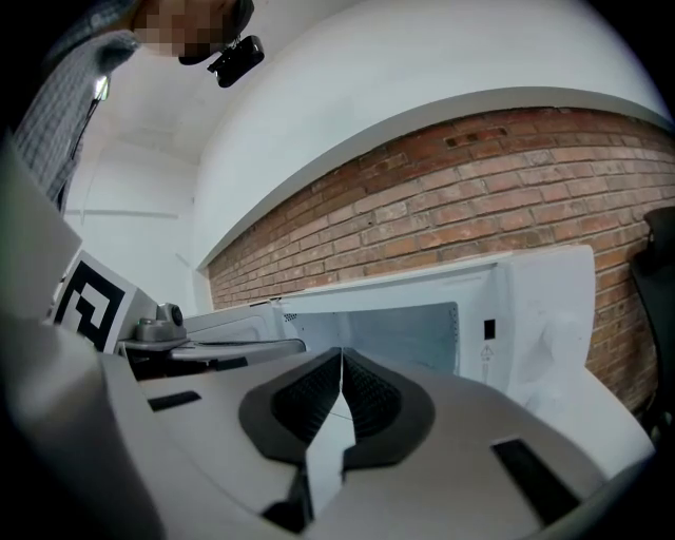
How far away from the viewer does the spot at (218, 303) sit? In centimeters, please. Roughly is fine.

roughly 147 centimeters

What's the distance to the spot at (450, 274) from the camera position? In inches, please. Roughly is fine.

roughly 6 inches

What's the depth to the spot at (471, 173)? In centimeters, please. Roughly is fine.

roughly 36 centimeters

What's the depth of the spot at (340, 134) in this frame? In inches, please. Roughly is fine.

roughly 17 inches

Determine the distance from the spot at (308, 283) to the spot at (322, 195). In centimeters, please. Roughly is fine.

roughly 39 centimeters

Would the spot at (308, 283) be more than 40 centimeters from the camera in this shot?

yes

